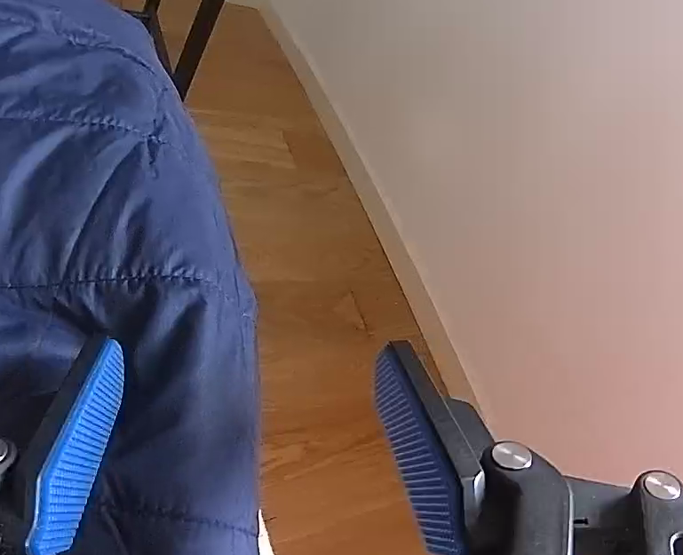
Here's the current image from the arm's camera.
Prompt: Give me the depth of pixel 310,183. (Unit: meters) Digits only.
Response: 1.007

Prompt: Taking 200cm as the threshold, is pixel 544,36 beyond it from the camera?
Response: No.

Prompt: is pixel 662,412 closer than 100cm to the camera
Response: Yes.

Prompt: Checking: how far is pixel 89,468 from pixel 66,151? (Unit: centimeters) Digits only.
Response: 9.0

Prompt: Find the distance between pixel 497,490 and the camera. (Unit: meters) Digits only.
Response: 0.073

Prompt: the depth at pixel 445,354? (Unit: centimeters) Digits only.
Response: 89.8

